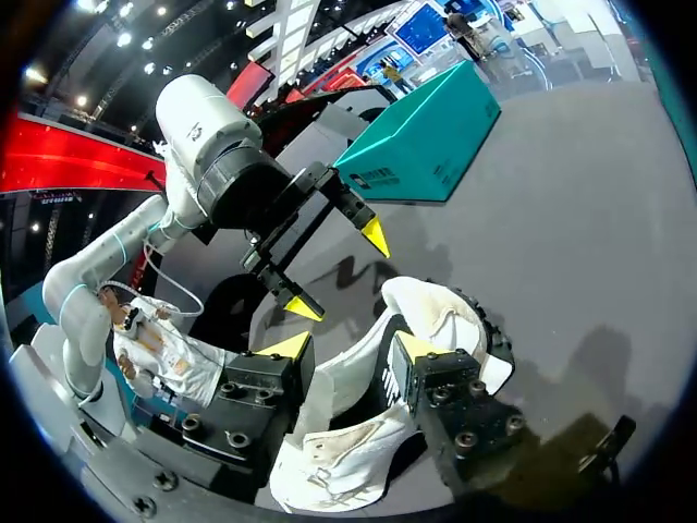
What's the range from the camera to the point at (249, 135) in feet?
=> about 0.7ft
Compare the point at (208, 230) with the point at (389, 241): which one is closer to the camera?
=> the point at (389, 241)
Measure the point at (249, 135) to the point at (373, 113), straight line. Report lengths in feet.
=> about 9.2ft
